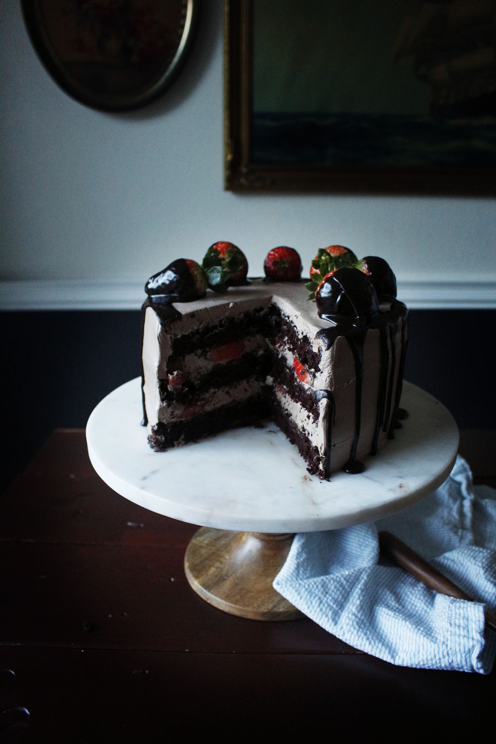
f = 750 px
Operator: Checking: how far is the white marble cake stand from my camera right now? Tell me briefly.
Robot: Looks like 49.4 centimeters.
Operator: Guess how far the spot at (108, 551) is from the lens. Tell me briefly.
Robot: 57.8 centimeters from the camera.
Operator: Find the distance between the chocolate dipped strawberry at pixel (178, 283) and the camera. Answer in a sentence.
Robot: I'd estimate 54.3 centimeters.
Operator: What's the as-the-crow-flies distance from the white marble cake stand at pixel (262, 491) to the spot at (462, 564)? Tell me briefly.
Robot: Looks like 16.1 centimeters.
